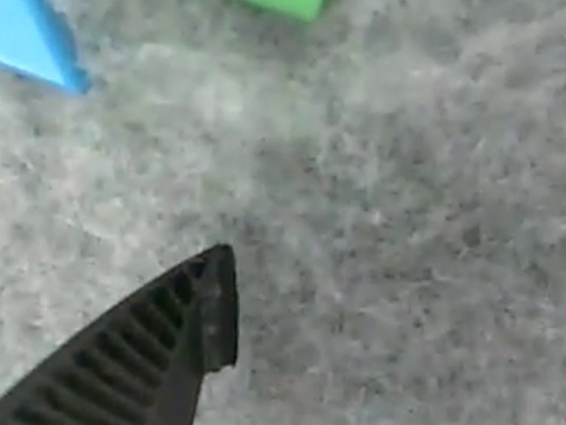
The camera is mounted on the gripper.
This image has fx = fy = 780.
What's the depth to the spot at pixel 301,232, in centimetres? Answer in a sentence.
The spot at pixel 301,232 is at a depth of 12.7 cm.
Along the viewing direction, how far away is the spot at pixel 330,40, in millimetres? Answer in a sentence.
In this image, the depth of the spot at pixel 330,40 is roughly 120 mm.
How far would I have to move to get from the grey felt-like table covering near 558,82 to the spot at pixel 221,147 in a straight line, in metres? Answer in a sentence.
The spot at pixel 221,147 lies at a distance from the grey felt-like table covering near 558,82 of about 0.055 m.
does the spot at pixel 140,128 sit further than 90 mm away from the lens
Yes
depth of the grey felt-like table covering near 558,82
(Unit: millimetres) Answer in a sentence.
The depth of the grey felt-like table covering near 558,82 is 124 mm.
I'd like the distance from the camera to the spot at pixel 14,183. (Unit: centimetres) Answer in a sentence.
The spot at pixel 14,183 has a depth from the camera of 12.2 cm.
